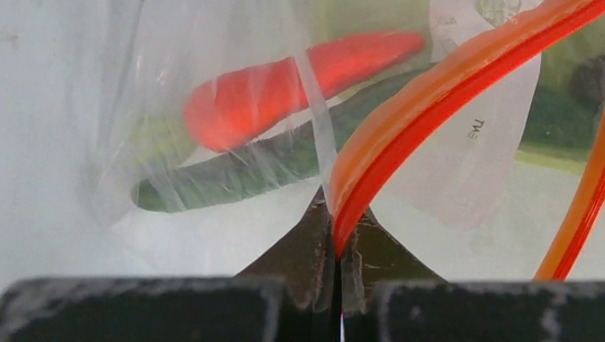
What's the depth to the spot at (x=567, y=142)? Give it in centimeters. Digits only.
35.4
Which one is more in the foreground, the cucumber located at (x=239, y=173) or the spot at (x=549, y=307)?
spot at (x=549, y=307)
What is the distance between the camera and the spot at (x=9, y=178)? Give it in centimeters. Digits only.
32.2
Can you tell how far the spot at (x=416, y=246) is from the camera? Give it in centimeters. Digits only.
38.7
